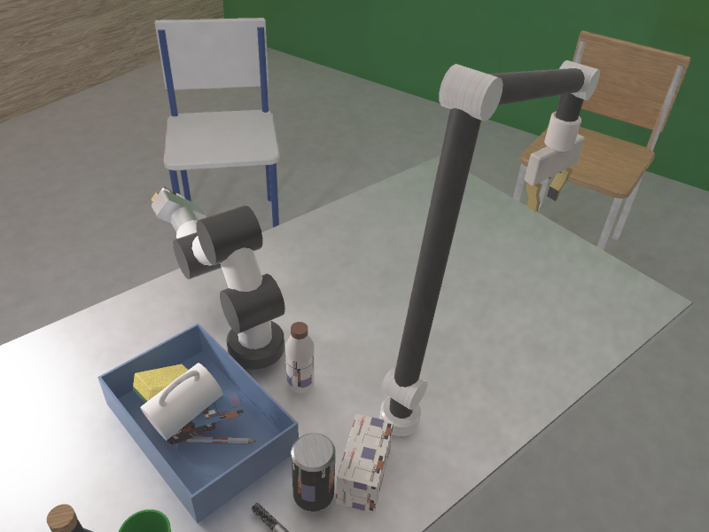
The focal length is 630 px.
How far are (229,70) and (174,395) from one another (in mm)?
1889

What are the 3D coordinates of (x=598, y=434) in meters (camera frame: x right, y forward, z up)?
(0.799, 2.073, -0.553)

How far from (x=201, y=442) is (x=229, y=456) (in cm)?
5.6

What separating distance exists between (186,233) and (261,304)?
268 mm

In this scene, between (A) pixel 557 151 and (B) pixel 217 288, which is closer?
(A) pixel 557 151

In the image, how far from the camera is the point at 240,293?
1.132 m

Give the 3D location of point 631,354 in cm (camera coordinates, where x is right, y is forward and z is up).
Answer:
(56.0, 128.1, -17.8)

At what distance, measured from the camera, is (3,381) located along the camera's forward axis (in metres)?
1.167

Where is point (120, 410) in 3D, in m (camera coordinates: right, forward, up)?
(-0.394, 1.065, -0.244)

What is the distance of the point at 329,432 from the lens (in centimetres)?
111.1

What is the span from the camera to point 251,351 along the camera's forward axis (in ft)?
3.938

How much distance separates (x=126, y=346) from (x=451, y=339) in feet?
2.128

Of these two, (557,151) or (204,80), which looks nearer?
(557,151)

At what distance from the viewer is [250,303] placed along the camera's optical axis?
112.8 centimetres

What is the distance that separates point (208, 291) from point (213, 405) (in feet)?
1.177

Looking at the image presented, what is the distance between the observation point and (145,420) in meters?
1.111

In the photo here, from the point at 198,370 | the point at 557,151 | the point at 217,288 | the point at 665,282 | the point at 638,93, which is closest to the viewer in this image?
the point at 198,370

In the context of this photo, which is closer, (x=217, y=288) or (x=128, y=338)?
(x=128, y=338)

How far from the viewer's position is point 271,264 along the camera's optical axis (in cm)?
145.0

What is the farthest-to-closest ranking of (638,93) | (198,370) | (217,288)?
(638,93) > (217,288) > (198,370)

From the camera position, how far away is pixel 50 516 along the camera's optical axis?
0.735 m

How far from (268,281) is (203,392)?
23.9 centimetres

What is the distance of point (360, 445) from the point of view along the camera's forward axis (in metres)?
1.003
